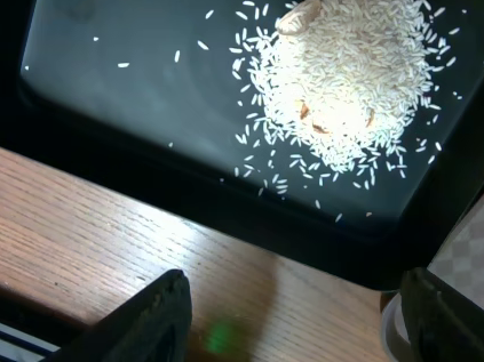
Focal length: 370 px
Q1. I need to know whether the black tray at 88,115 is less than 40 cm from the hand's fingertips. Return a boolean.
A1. true

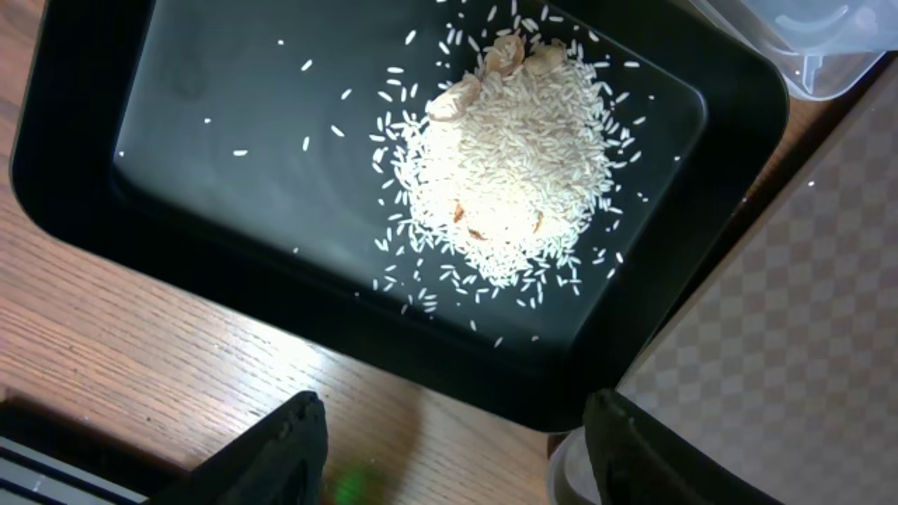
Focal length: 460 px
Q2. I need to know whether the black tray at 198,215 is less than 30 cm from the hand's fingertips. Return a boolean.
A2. true

